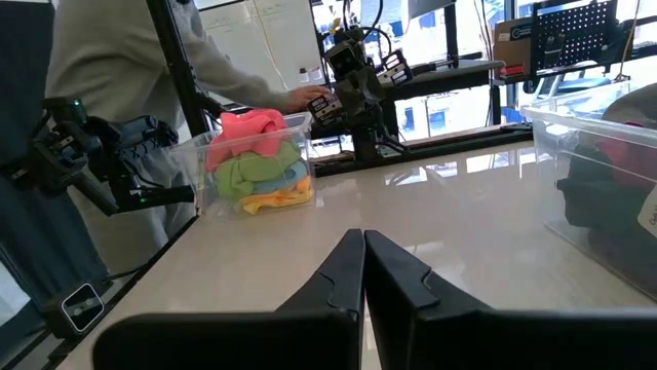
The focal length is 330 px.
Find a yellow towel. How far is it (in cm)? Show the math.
Pixel: (281, 198)
Edge pixels: (244, 209), (310, 187)
Size in pixels = sqrt((310 - 244)**2 + (209 - 187)**2) = 70 px
Real size ~ 13.5 cm
Depth = focal length * real size / size in pixels = 330 * 13.5 / 70 = 63.6 cm
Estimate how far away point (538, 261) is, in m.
0.363
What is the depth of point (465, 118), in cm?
322.3
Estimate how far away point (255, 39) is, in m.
3.400
